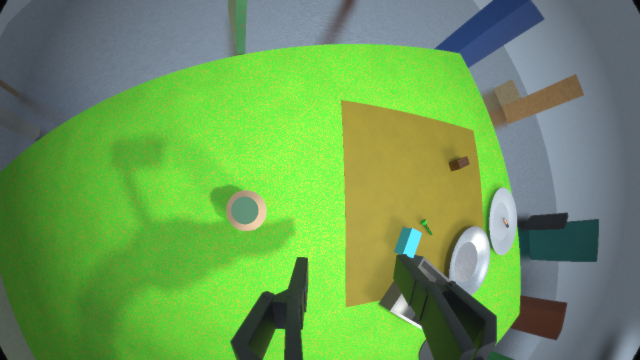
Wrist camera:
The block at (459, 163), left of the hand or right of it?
Right.
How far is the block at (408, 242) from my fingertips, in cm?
26.8 centimeters.
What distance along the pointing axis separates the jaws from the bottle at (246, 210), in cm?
6.7 centimeters.
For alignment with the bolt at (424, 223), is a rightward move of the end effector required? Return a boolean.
True
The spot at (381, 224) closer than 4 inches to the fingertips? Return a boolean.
False
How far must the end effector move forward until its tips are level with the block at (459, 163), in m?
0.305 meters.
